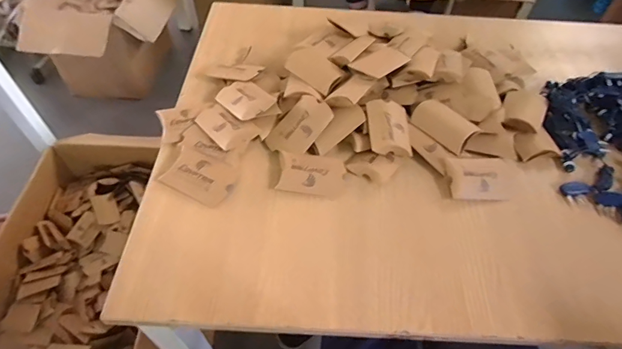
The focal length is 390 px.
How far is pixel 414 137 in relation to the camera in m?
0.537

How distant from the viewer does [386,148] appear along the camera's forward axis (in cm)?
50.9

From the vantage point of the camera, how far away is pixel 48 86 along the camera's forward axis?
1.667 m

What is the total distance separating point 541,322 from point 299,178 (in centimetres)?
30.6

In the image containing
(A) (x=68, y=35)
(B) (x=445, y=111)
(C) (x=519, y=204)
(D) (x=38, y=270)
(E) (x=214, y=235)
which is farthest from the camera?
(A) (x=68, y=35)

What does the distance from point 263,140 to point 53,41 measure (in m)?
1.227

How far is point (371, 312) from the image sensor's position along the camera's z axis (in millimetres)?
406

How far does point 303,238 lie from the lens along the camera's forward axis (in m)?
0.450

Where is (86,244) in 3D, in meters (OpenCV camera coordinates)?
(-0.568, 0.179, 0.995)

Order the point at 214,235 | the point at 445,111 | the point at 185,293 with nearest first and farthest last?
the point at 185,293, the point at 214,235, the point at 445,111

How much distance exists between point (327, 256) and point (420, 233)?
118 mm

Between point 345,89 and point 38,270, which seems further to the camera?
point 38,270

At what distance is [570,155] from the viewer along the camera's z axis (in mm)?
541

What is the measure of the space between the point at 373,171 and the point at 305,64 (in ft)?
0.646

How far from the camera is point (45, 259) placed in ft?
3.154

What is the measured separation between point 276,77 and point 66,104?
4.597 ft

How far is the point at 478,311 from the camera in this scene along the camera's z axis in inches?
16.33

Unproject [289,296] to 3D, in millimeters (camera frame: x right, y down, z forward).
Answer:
(-23, 127, 409)

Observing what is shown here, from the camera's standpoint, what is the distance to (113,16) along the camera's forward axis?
134.6 cm

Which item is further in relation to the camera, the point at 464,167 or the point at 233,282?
the point at 464,167

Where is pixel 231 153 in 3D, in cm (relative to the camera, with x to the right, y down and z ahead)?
(-10.4, -2.7, 51.1)

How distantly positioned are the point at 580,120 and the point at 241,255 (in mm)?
506

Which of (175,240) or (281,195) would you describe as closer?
(175,240)
